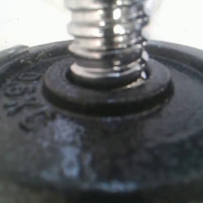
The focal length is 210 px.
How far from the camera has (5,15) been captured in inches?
7.16

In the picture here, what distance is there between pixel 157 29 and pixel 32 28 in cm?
12.3

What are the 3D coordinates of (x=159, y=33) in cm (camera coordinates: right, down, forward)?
(6.1, -7.1, 21.5)

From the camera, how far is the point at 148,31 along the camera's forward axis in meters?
0.211

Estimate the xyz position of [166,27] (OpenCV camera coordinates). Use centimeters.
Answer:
(6.9, -7.8, 21.7)

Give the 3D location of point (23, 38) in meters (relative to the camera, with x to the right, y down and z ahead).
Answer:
(-0.068, -0.056, 0.185)

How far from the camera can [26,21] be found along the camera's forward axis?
0.186 metres

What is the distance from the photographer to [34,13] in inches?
7.39

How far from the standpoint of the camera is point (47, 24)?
0.190m

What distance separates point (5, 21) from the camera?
182 mm

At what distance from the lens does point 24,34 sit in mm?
185

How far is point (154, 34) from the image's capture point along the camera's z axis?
214 mm

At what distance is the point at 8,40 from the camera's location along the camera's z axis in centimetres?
18.2
